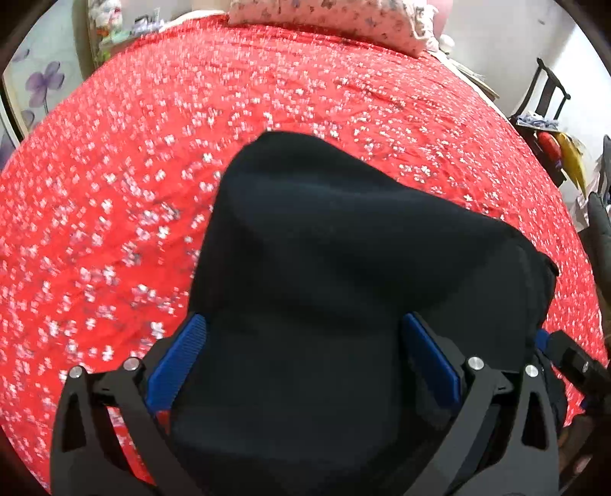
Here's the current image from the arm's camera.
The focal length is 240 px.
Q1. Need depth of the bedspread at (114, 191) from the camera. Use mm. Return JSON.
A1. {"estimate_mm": 153}

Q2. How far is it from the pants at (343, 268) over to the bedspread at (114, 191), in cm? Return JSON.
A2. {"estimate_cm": 20.2}

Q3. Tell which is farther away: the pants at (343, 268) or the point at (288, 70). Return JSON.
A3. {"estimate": "point at (288, 70)"}

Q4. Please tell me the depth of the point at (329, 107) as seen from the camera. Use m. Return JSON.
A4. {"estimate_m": 0.257}

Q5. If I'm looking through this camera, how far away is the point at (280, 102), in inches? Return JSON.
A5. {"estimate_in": 9.7}

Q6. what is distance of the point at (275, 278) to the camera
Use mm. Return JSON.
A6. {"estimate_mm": 104}

